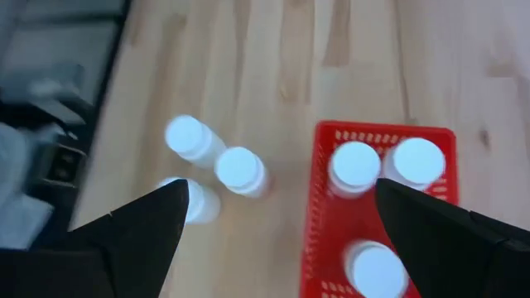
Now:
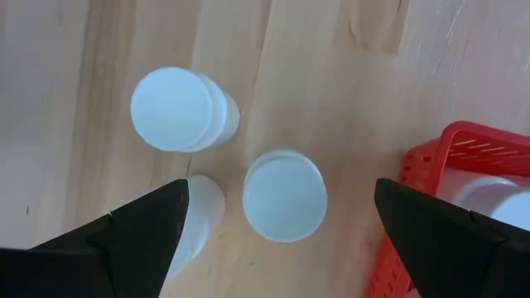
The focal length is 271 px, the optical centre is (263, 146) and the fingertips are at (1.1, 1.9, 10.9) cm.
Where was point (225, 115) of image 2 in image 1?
[211, 139]
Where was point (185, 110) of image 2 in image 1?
[190, 133]
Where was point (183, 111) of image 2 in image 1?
[189, 133]
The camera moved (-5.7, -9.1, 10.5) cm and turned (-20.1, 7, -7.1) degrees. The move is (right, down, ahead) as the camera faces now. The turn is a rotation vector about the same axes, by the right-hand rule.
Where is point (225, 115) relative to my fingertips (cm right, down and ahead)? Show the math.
Same point in image 1: (211, 139)
Lens distortion: small
Without the rotation = (211, 139) rotated by (20.1, -7, 7.1) degrees = (177, 27)
Shift in y = 27 - 115 = -88 px
Pixels from centre = 27 - 146 = -119 px
Depth = (focal length × move down - pixels from centre × move ahead) / shift = (271 × (-9.1) - (-119) × 10.5) / (-88) = (-2466.1 - (-1249.5)) / (-88) = -1216.6 / (-88) = 13.8 cm
Right of the camera = (x - centre x) × depth / focal length = (225 - 263) × 13.8 / 271 = -1.9 cm
Down from the camera = (y - centre y) × depth / focal length = (115 - 146) × 13.8 / 271 = -1.6 cm
Offset = (right, down, depth) - fingertips = (-1.9, -1.6, 13.8) - (1.1, 1.9, 10.9) = (-3.0, -3.5, 2.9) cm
Between the fingers? no
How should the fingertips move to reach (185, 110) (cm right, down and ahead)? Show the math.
Same point in image 1: (190, 133)
Lens distortion: small
Without the rotation = (190, 133) rotated by (20.1, -7, 7.1) degrees = (153, 16)
Shift in y = 16 - 110 = -94 px
Pixels from centre = 16 - 146 = -130 px
Depth = (focal length × move down - pixels from centre × move ahead) / shift = (271 × (-9.1) - (-130) × 10.5) / (-94) = (-2466.1 - (-1365)) / (-94) = -1101.1 / (-94) = 11.7 cm
Right of the camera = (x - centre x) × depth / focal length = (185 - 263) × 11.7 / 271 = -3.4 cm
Down from the camera = (y - centre y) × depth / focal length = (110 - 146) × 11.7 / 271 = -1.6 cm
Offset = (right, down, depth) - fingertips = (-3.4, -1.6, 11.7) - (1.1, 1.9, 10.9) = (-4.5, -3.5, 0.8) cm
Between the fingers? no
